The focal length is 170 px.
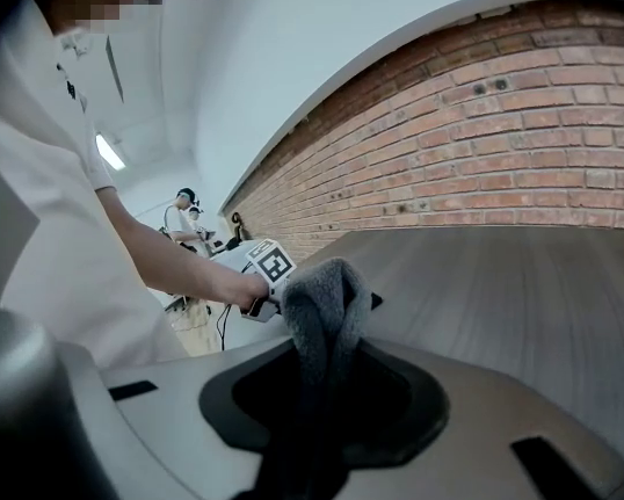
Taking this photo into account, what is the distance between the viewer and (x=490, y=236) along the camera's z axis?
1.270ft

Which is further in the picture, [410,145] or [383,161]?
[383,161]

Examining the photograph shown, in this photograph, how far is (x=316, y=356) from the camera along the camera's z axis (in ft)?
0.28

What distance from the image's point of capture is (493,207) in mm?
402

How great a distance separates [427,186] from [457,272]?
0.39 m

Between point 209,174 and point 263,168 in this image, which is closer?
point 263,168

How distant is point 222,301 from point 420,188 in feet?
2.44

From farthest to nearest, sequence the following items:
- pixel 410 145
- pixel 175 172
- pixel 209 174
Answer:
1. pixel 175 172
2. pixel 209 174
3. pixel 410 145

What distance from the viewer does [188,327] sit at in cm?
230.8

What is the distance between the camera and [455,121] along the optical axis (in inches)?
15.19

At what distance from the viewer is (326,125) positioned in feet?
2.62

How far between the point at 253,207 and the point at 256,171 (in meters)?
0.57

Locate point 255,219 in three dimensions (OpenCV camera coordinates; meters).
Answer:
(-0.733, -0.391, 2.242)

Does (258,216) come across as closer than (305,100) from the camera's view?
No

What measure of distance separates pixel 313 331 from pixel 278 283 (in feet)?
0.89

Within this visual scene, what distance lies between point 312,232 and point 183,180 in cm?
338.9

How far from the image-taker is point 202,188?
331.0cm

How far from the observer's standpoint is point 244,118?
3.667ft

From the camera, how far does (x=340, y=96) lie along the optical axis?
65.8 centimetres

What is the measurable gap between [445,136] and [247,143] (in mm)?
1324

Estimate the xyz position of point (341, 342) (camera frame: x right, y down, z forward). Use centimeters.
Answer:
(1.5, 5.0, 8.7)

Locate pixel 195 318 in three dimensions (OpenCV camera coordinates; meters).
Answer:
(-1.905, 1.089, 2.507)

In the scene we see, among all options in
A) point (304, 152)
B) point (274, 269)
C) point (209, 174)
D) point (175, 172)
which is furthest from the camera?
point (175, 172)
